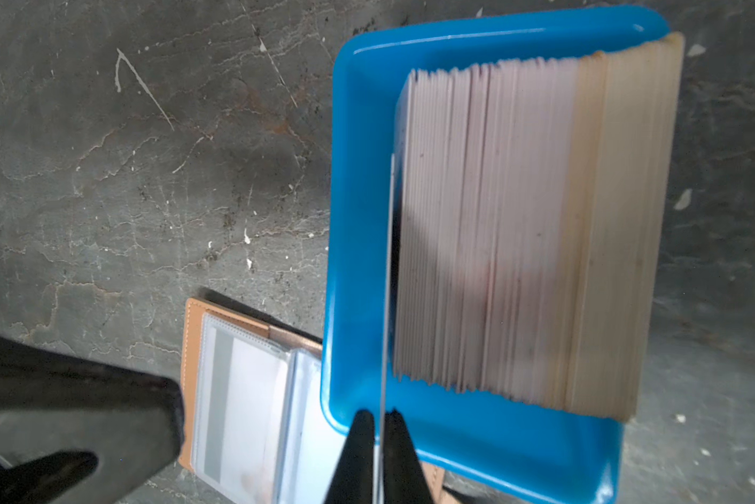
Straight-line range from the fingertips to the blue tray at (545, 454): 0.06 metres.
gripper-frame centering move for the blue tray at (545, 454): Right by 0.05 metres, down by 0.03 metres.
